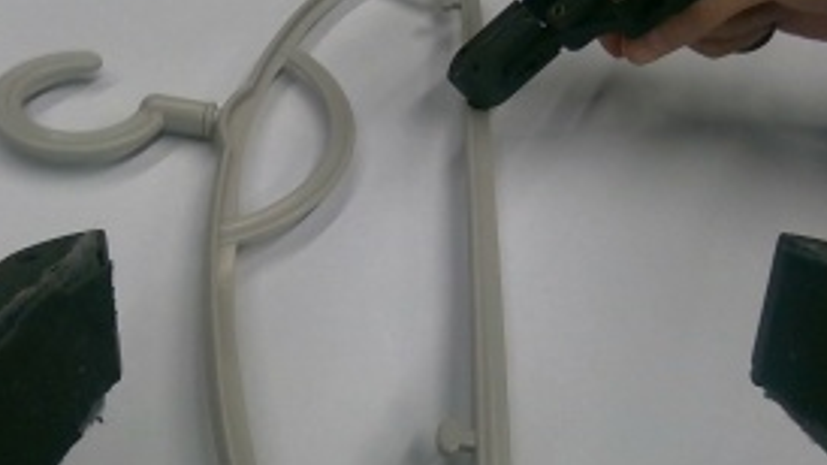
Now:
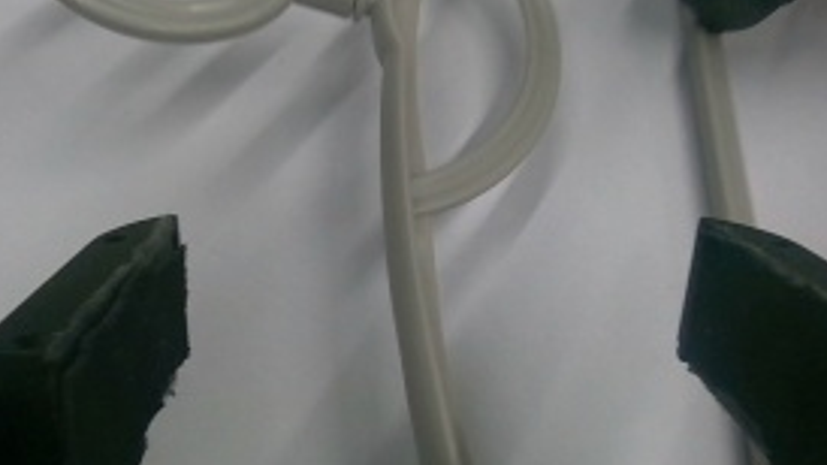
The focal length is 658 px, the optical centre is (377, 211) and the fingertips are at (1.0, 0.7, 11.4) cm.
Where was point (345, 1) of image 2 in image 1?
[196, 123]
